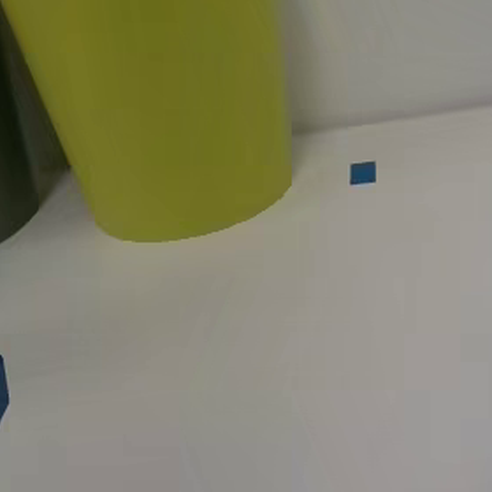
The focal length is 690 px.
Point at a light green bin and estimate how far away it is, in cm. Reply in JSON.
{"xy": [151, 50], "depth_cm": 41.2}
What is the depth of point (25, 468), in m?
0.296
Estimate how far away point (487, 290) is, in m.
0.350
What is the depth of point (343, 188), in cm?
49.6
